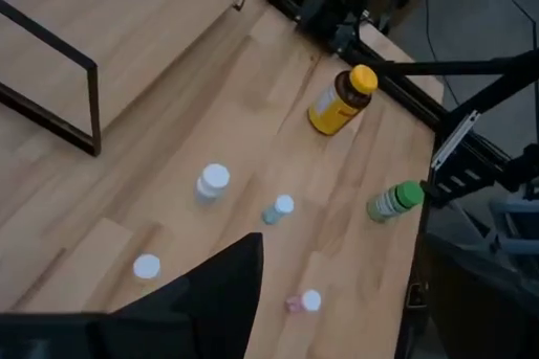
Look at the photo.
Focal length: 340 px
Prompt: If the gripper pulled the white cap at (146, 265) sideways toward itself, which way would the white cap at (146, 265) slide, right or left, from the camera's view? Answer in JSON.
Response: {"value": "right"}

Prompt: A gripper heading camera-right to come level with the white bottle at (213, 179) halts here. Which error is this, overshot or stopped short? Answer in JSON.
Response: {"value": "overshot"}

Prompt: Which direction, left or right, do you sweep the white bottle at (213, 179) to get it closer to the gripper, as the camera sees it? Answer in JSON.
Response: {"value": "right"}

